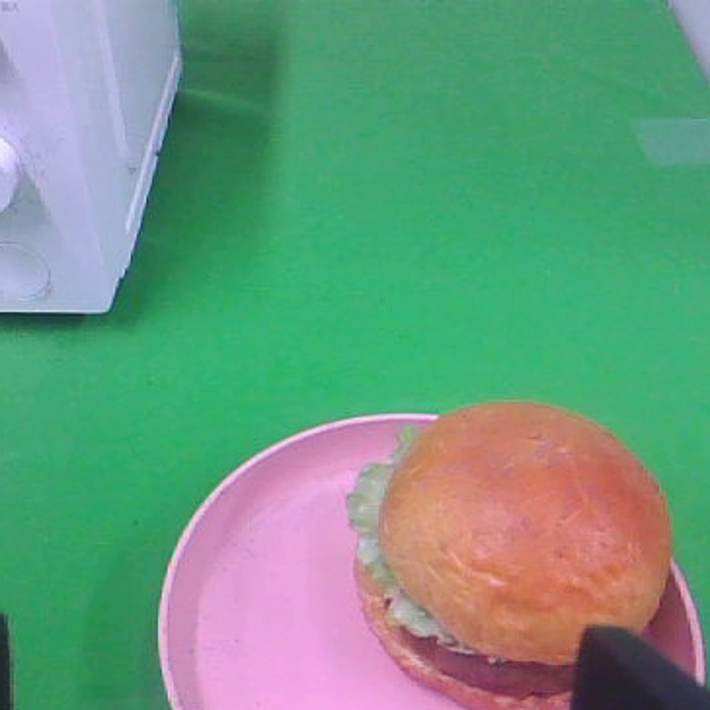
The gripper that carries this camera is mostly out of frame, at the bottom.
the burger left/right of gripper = Right.
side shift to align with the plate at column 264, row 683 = 10 mm to the left.
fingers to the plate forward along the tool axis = 218 mm.
